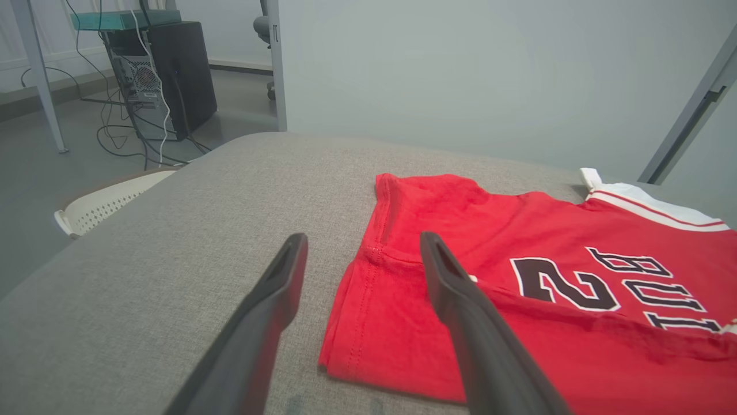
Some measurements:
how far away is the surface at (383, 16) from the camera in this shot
24in

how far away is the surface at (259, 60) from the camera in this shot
99in

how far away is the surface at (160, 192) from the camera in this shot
13in

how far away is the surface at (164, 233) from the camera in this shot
10in

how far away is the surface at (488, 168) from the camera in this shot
16in

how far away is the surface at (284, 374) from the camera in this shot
7in

